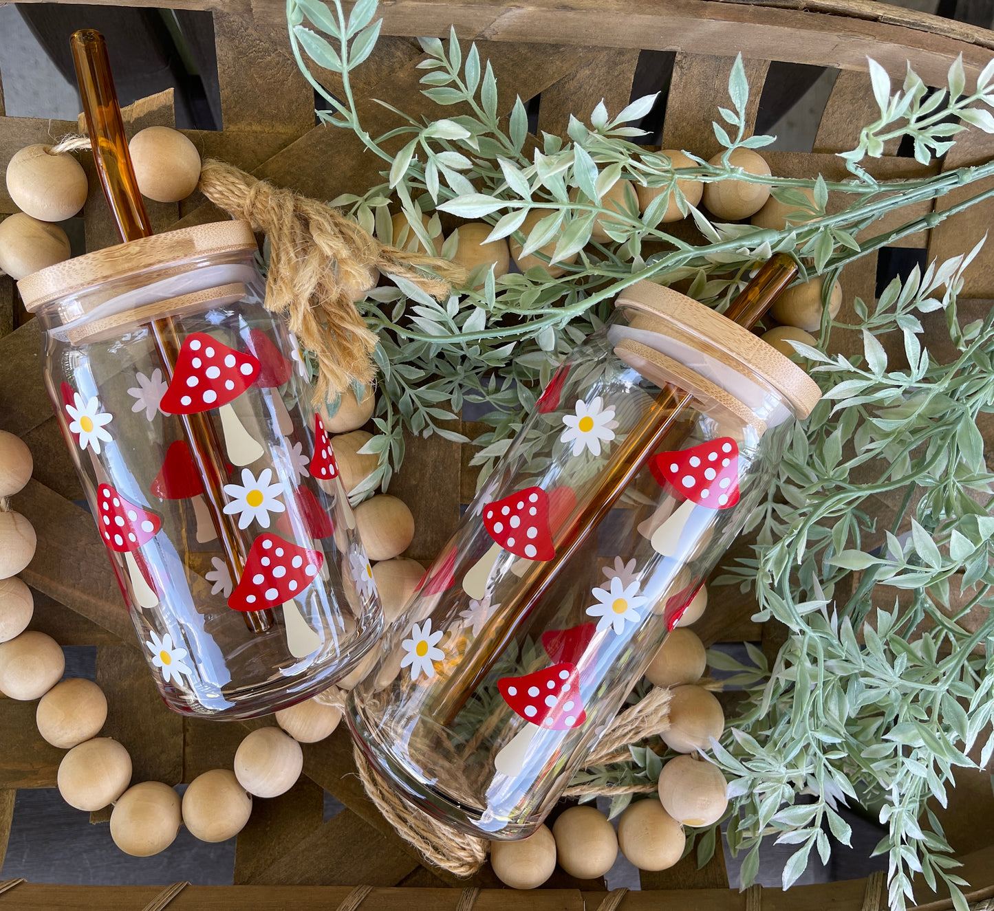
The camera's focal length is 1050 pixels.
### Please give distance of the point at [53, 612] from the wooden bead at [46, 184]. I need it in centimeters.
14.3

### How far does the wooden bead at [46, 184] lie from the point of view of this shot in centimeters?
31.5

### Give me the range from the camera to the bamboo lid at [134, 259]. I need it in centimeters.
27.0

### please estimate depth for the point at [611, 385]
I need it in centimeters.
30.1

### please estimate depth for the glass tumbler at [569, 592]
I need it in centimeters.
30.2

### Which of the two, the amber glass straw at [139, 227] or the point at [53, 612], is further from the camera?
point at [53, 612]

